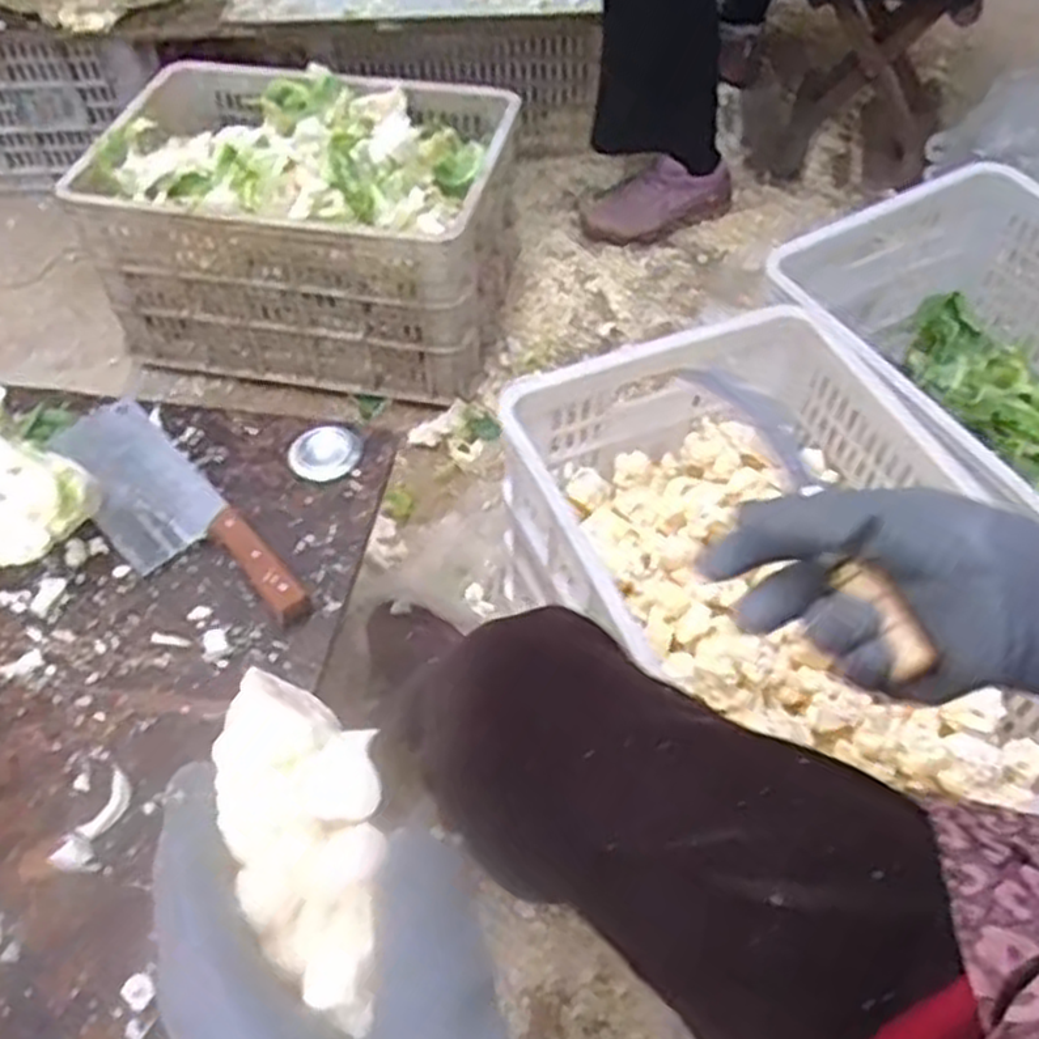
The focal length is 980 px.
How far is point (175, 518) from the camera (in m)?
0.821
